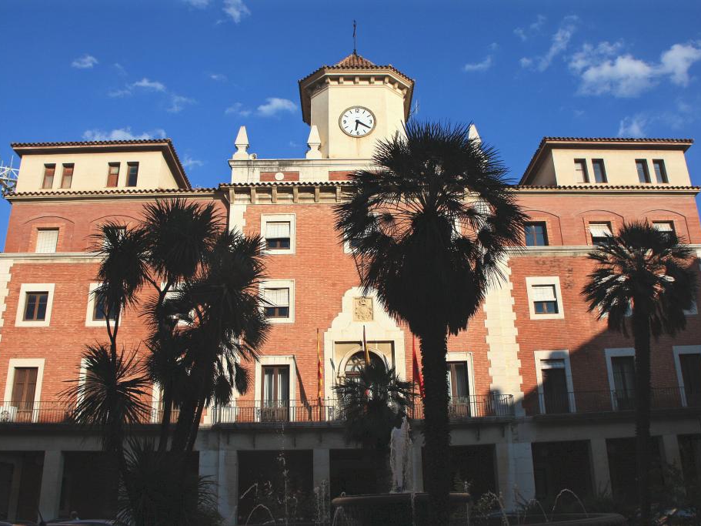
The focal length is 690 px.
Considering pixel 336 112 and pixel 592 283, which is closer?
pixel 592 283

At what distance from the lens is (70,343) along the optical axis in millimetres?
29000

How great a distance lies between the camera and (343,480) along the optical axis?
2939cm

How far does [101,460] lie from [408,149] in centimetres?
1995

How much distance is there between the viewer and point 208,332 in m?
17.4

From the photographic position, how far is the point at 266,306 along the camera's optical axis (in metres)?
28.9

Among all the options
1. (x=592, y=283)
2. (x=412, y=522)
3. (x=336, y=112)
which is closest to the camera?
(x=412, y=522)

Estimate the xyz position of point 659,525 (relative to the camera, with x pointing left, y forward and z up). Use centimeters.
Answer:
(-880, 1950, -749)

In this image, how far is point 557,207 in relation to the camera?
31336 mm

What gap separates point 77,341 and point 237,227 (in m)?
8.14

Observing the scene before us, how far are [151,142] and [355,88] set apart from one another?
1023 centimetres

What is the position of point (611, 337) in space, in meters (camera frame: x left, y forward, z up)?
(-11.23, 29.47, -3.21)

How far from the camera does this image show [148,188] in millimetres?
31310

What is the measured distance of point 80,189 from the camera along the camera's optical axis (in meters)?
31.3

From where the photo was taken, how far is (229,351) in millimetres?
21029

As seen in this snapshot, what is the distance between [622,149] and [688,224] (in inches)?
180

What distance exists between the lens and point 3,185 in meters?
37.6

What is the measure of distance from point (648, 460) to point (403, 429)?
7.63m

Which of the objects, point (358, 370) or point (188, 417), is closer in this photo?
point (188, 417)

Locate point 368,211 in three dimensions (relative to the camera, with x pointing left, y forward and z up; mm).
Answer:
(-423, 16432, 1229)

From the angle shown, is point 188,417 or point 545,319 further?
point 545,319

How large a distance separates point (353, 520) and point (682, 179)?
25.2m

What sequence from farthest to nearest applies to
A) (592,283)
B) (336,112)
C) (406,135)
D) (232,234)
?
(336,112) > (592,283) > (232,234) > (406,135)
